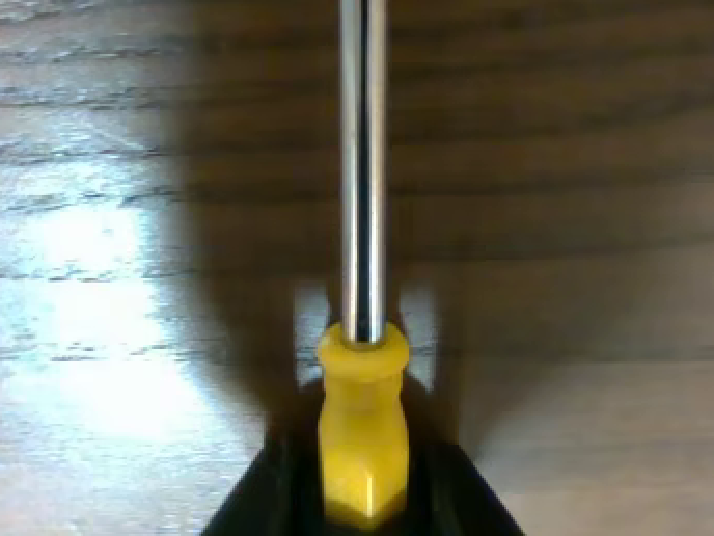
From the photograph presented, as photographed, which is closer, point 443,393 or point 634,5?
point 634,5

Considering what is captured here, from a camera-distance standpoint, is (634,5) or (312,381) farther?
(312,381)

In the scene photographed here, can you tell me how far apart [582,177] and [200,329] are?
4.9 centimetres

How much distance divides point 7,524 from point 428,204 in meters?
0.080

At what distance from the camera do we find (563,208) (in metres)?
0.077

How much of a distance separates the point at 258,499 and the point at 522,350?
0.123 feet

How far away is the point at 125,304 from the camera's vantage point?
8.3 centimetres

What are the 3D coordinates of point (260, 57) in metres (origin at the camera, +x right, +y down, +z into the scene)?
(-0.010, -0.022, 0.068)

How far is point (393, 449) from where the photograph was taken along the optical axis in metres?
0.082

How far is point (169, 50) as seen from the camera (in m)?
0.068

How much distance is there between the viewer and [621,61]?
0.069 meters

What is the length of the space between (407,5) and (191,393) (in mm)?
56

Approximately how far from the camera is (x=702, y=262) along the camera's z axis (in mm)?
81

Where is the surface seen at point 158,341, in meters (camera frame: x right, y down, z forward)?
(-0.025, 0.009, 0.085)

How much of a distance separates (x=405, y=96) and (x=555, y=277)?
29 mm

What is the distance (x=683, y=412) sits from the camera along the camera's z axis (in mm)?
93

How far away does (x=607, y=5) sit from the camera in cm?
6.7

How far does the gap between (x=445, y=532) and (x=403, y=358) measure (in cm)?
2.0

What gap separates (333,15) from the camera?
0.218 ft

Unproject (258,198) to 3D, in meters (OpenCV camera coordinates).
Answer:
(-0.011, -0.008, 0.076)
